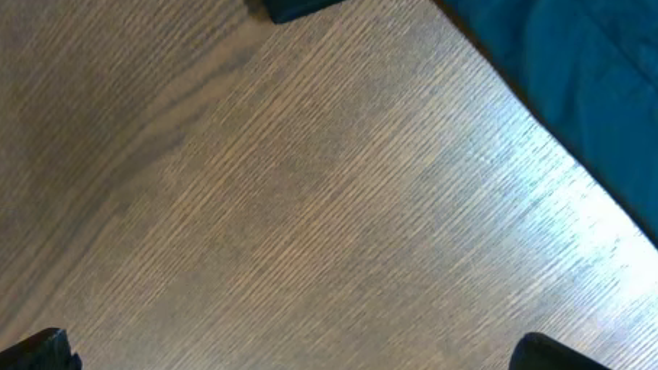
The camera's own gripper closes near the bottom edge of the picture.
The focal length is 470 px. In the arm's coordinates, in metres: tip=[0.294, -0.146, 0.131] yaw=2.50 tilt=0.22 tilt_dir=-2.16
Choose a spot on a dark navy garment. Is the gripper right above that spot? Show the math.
Dark navy garment: pixel (609, 9)
Where the gripper would land: (296, 193)
Gap right in the image: about 0.143 m
Gap up in the image: about 0.088 m
Image right, in the arm's axes = (cos(yaw), sin(yaw)) = (cos(2.50), sin(2.50)) = (-0.801, 0.598)
Image up, in the arm's axes = (-sin(yaw), cos(yaw)) = (-0.598, -0.801)
Move = gap right * image right + gap up * image up = 0.143 * (-0.801, 0.598) + 0.088 * (-0.598, -0.801) = (-0.167, 0.015) m
Target = tip + move = (0.294, -0.146) + (-0.167, 0.015) = (0.127, -0.131) m
Length of the move = sqrt((-0.167)^2 + 0.015^2) = 0.168 m
Lined up (within 0.02 m)? 0.168 >= 0.02, so no
